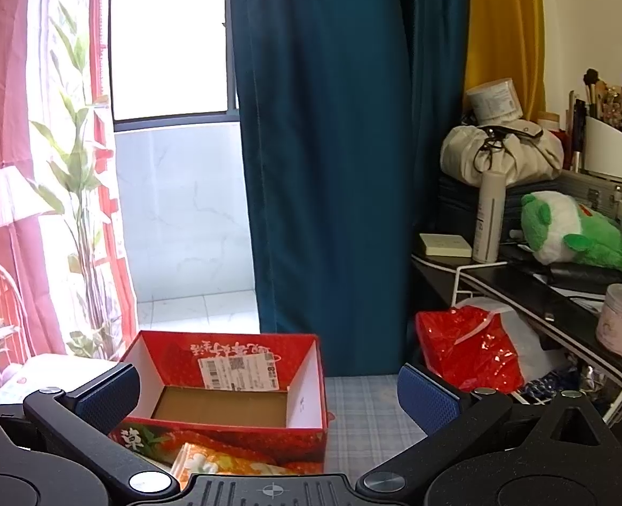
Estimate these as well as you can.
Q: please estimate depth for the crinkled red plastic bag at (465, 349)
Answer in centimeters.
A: I'd say 50.9 cm.
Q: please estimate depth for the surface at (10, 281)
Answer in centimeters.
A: I'd say 66.1 cm.
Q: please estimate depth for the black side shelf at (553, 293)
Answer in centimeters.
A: I'd say 51.4 cm.
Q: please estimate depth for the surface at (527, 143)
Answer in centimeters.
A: I'd say 64.6 cm.
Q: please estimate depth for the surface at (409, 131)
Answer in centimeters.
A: I'd say 58.6 cm.
